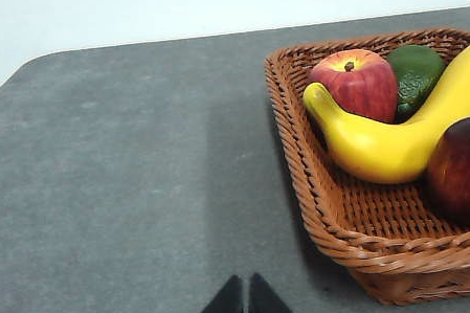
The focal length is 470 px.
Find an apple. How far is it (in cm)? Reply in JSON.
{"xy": [360, 80], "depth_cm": 33.6}
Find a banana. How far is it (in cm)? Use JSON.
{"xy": [383, 153], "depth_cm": 29.8}
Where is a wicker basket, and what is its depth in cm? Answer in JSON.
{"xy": [409, 256], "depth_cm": 20.5}
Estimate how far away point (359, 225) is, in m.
0.30
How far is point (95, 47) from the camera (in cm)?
70.9
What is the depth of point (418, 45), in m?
0.41
